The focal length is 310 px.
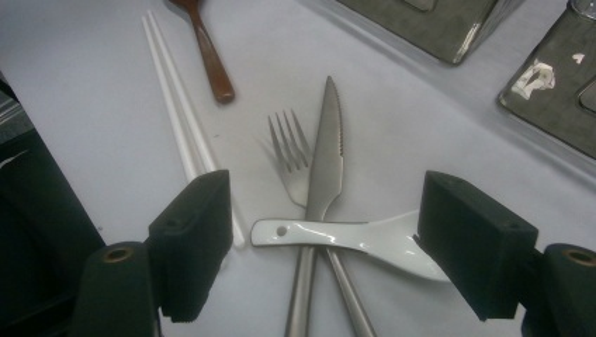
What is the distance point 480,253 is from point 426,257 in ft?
0.340

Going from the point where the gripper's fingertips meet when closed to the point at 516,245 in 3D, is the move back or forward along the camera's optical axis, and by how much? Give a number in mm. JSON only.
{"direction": "back", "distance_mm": 46}

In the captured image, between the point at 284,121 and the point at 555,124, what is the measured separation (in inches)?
7.09

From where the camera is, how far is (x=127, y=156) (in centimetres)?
21.9

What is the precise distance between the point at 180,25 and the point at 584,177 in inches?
12.99

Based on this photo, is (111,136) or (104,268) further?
(111,136)

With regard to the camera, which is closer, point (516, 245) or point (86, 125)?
point (516, 245)

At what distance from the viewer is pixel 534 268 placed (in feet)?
0.212

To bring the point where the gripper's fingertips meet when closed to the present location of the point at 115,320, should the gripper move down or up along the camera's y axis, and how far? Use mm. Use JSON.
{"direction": "down", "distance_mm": 18}

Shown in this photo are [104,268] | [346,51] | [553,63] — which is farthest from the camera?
[346,51]

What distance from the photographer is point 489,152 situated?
20.5 cm

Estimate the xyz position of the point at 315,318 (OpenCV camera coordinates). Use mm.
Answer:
(10, 82, 167)

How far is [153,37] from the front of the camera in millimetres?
272

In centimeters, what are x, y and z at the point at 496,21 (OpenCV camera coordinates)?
(15.1, -11.1, 22.9)

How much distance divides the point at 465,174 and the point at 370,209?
0.225 feet

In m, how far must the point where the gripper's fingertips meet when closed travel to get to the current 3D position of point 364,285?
0.090

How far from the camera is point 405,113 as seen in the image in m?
0.222

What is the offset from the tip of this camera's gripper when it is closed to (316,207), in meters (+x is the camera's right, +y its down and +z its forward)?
(0.003, 0.017, 0.074)

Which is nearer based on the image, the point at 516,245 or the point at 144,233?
the point at 516,245

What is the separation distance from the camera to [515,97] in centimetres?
20.6

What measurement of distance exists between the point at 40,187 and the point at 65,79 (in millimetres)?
92

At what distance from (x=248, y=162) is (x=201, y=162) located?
0.033 meters

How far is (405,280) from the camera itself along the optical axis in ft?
0.569

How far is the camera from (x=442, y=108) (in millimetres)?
223

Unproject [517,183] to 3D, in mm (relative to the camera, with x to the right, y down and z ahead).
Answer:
(142, 9, 195)

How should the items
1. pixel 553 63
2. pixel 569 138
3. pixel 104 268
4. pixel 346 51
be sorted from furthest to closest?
pixel 346 51 > pixel 569 138 > pixel 553 63 > pixel 104 268

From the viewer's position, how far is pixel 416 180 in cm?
19.9
